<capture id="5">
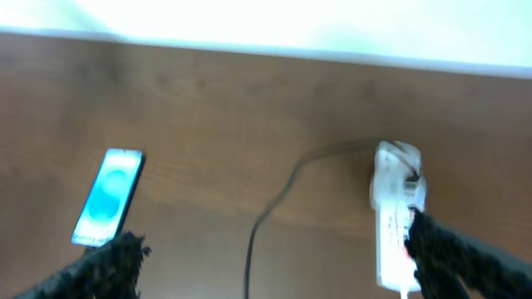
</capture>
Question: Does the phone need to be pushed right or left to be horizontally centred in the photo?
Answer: right

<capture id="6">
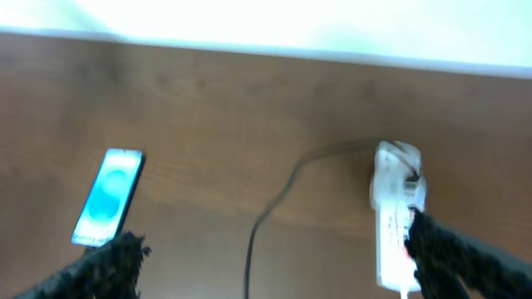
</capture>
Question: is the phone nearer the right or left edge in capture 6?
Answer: left

